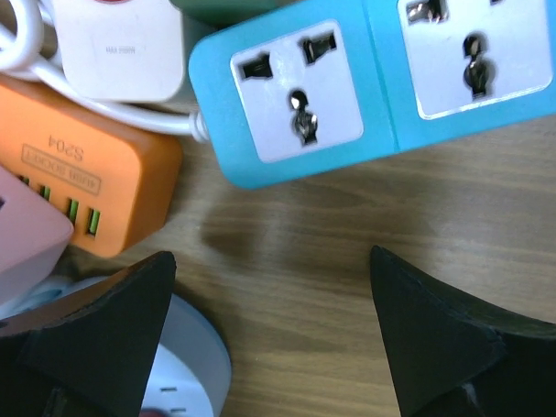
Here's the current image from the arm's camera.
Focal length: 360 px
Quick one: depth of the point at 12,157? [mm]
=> About 136 millimeters.
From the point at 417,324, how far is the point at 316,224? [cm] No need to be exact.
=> About 6 centimeters.
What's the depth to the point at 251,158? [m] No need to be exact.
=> About 0.12 meters.
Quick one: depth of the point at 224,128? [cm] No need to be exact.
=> About 12 centimeters.
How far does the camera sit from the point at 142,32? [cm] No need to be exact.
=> About 11 centimeters.
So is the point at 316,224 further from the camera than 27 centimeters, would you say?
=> Nope.
